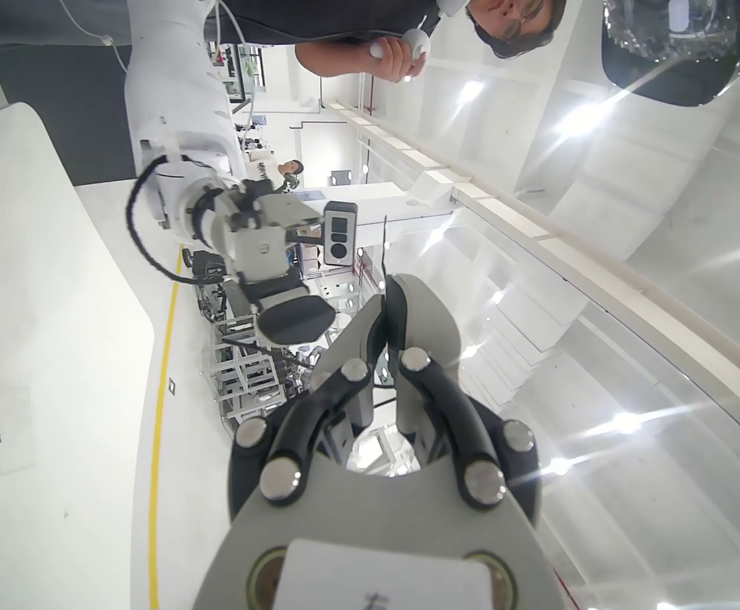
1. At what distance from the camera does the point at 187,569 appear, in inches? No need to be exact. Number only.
68
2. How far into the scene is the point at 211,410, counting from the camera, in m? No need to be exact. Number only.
3.19
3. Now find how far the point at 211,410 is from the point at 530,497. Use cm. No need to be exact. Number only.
399
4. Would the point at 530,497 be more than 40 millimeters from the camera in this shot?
yes
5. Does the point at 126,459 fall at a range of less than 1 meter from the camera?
yes
